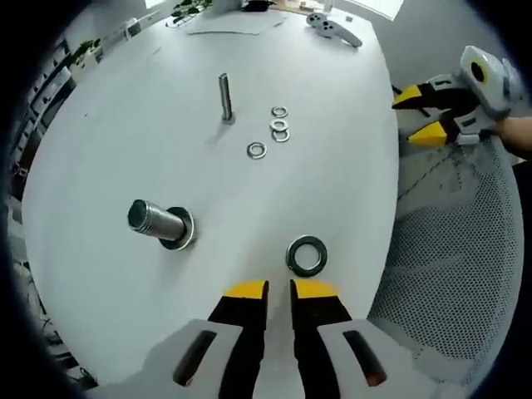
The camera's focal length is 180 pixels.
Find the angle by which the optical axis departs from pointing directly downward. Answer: 17 deg
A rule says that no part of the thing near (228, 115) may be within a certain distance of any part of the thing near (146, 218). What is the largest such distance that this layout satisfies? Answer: 0.114 meters
